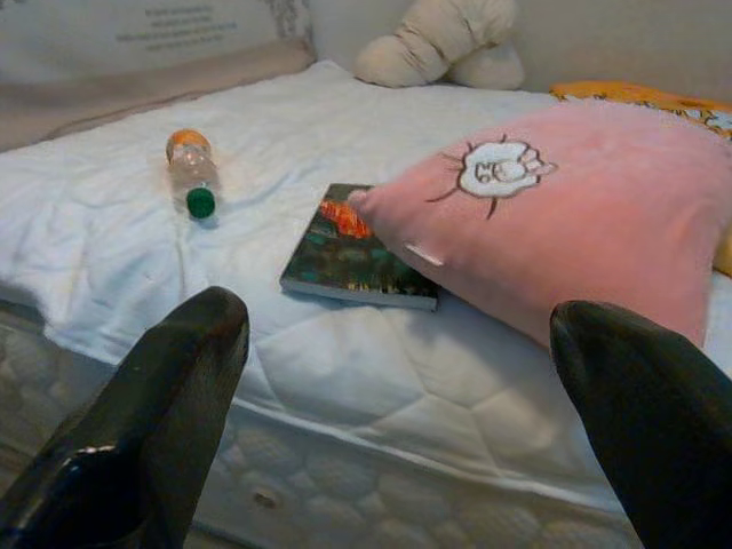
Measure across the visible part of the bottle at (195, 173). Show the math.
Actual size ≈ 5.2 cm
Edge pixels: (172, 178), (215, 170)
Apparent size = sqrt((215 - 172)^2 + (178 - 170)^2) = 44 px
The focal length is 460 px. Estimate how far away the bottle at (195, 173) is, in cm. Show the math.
Depth = focal length * actual size / apparent size = 460 * 5.2 / 44 = 54.4 cm
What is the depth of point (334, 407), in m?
0.380
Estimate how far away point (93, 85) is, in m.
0.838
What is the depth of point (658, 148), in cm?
36.4
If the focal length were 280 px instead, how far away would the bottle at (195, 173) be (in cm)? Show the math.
Depth = focal length * actual size / apparent size = 280 * 5.2 / 44 = 33.1 cm
